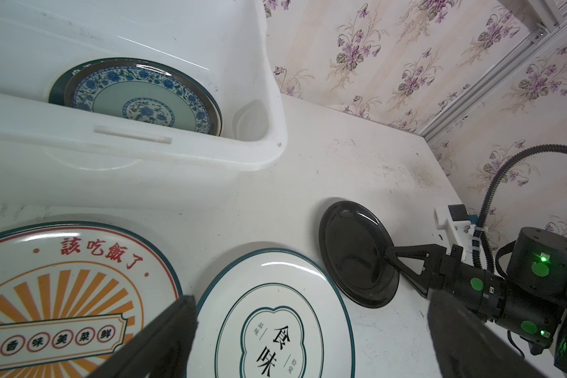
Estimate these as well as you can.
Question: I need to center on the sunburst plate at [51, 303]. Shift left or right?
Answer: Should be left.

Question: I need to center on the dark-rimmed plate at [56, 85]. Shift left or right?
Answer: Should be left.

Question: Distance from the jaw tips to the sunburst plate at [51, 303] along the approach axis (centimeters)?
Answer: 6.3 centimeters from the fingertips.

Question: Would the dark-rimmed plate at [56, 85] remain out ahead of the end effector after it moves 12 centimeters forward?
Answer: Yes.

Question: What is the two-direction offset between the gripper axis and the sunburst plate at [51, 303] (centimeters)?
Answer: The alignment correction needed for the sunburst plate at [51, 303] in the tool frame is 20.2 centimeters to the left and 8.1 centimeters down.

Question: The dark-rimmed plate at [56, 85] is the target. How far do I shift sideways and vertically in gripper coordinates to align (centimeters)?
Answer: It's 27.9 centimeters to the left and 4.8 centimeters up in the gripper's frame.

